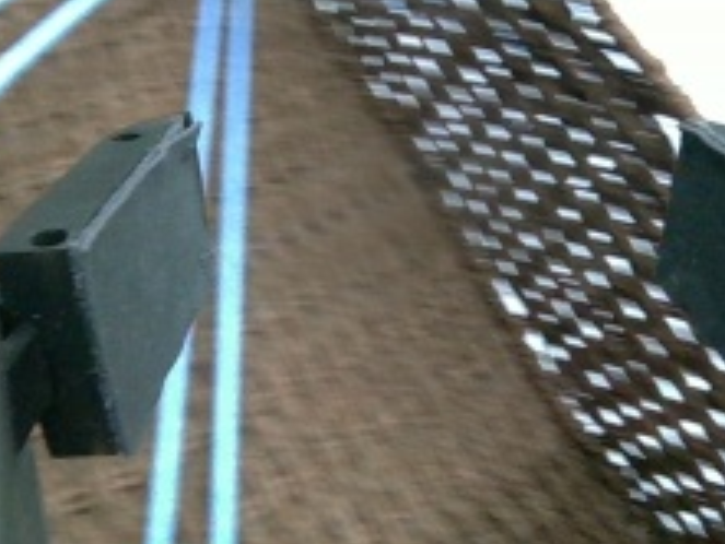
Input: Based on this photo, what's the distance between the point at 516,8 and the point at 556,270?
Output: 89 mm
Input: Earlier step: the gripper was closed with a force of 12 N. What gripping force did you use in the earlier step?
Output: 12 N
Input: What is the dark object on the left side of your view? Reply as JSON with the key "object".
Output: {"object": "gripper finger"}
Input: Is the point at 444,113 more than 140 mm from where the picture was taken? (yes/no)
Output: yes
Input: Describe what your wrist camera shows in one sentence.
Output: Two dark gripper fingers are seen above a blurry brown textured surface with light blue stripes and a dark band covered in small whitish patches.
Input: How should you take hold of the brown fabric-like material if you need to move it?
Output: Pinch a fold gently and lift slowly.
